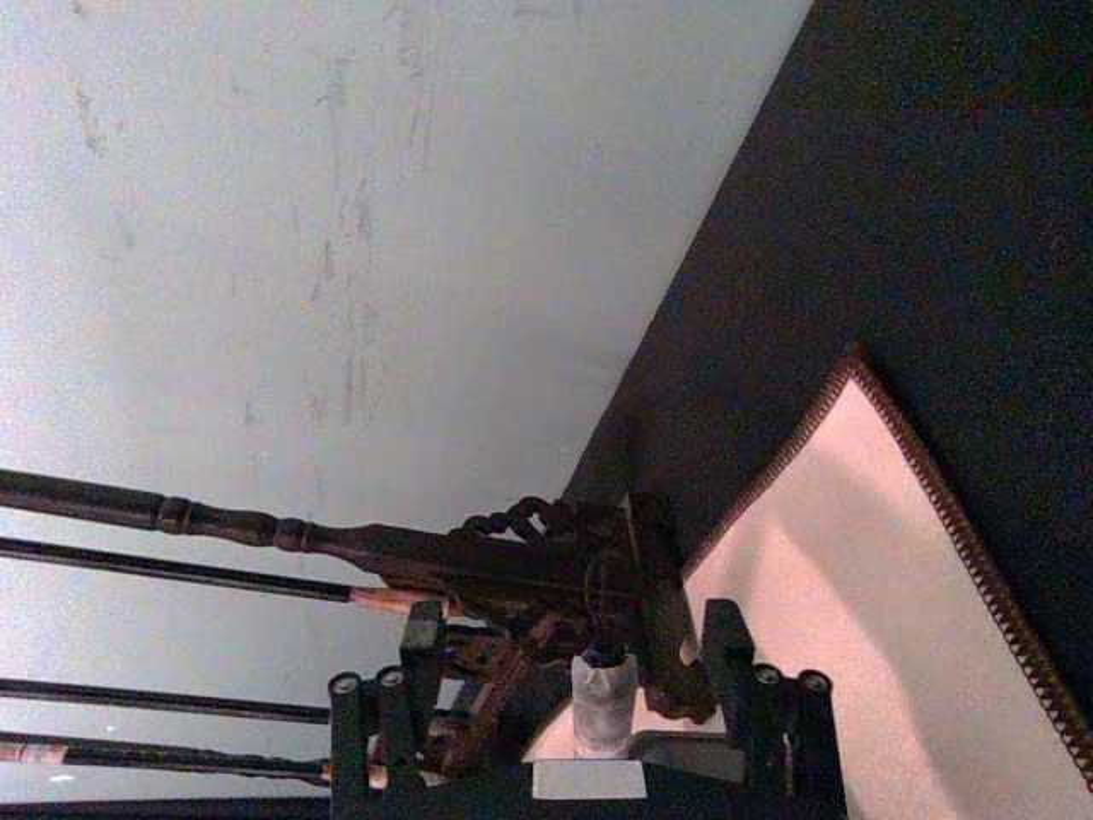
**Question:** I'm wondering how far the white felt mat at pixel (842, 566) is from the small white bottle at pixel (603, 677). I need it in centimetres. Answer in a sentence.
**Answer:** My estimate is 8.9 cm.

